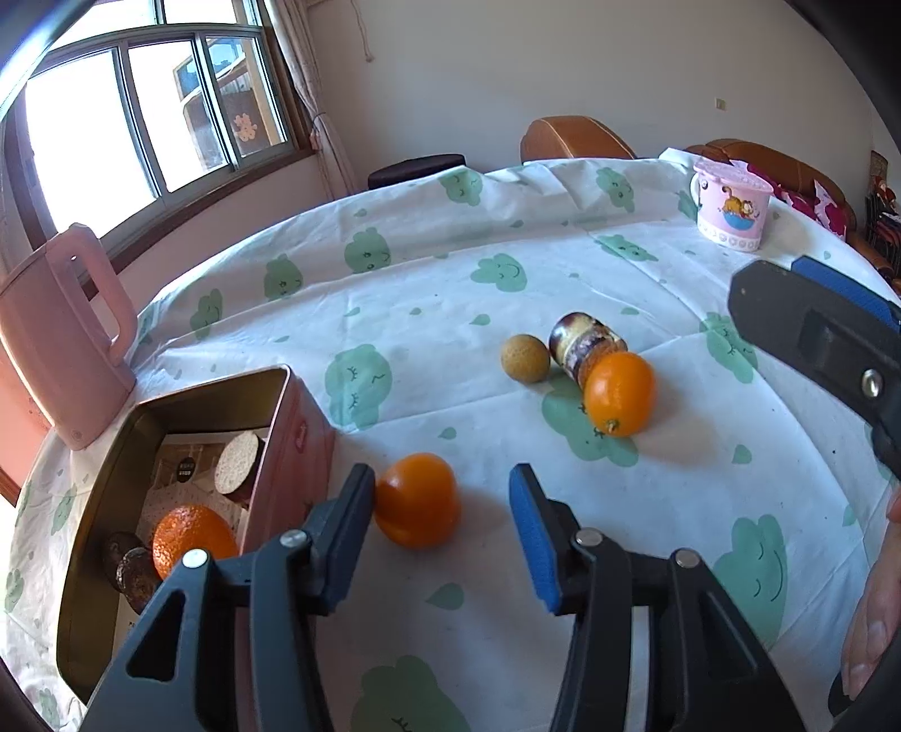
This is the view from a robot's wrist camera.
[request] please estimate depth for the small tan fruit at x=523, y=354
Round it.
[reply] Roughly 7 in.
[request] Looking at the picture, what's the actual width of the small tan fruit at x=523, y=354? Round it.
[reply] It measures about 1 in.
